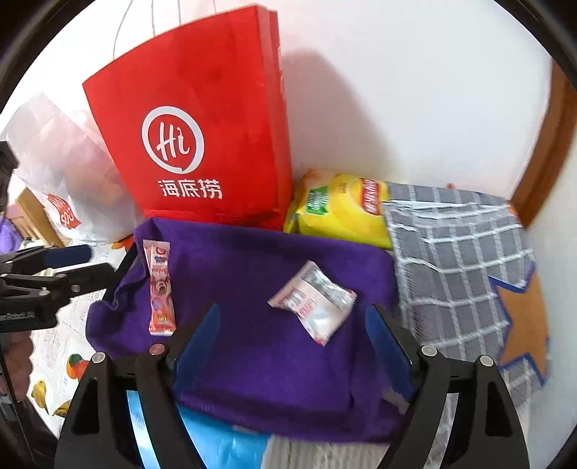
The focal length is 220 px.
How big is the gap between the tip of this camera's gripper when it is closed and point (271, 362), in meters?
0.108

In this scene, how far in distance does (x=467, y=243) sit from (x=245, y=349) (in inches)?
11.99

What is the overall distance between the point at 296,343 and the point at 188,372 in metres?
0.156

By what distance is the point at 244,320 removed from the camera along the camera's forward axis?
227 mm

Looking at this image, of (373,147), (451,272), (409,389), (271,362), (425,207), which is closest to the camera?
(409,389)

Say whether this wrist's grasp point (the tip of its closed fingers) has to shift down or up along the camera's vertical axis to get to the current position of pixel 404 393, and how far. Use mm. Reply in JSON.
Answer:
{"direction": "down", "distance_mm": 17}

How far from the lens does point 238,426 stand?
0.130 m

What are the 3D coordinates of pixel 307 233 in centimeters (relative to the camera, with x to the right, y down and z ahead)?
(1.8, -1.5, 27.4)

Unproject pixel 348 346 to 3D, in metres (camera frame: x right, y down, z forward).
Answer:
(0.054, 0.100, 0.198)

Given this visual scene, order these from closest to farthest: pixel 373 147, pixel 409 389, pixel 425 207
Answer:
pixel 409 389
pixel 425 207
pixel 373 147

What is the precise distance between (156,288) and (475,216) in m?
0.431

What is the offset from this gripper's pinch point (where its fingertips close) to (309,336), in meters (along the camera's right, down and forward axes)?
(0.015, 0.056, 0.084)

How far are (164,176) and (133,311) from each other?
0.179 metres

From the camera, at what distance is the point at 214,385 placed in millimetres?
182

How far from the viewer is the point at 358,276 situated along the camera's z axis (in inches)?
9.18

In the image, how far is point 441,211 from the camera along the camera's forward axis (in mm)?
248

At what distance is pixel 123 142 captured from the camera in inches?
7.31

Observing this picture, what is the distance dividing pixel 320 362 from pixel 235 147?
222 millimetres

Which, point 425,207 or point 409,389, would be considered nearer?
point 409,389

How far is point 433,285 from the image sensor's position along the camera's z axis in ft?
0.639

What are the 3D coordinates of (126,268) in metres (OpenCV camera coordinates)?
(-0.232, 0.032, 0.243)

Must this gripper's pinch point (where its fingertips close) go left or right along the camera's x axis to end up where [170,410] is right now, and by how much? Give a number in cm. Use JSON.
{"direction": "left", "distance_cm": 3.6}

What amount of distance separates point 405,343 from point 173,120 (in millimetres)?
244

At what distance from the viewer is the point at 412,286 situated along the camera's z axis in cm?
18.6

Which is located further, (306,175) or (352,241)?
(306,175)

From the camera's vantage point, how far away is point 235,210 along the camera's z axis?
253 mm

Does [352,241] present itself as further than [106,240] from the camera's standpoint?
No
